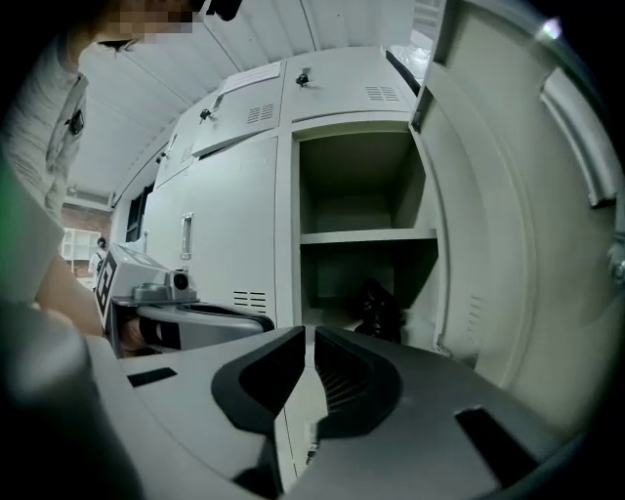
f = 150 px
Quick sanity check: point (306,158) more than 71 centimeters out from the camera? no
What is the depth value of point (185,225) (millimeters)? 281 millimeters
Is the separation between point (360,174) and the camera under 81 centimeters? yes
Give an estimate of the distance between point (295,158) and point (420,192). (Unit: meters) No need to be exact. 0.30 meters
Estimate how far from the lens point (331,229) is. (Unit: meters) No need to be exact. 0.60 meters
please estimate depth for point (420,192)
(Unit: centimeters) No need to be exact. 30 centimeters
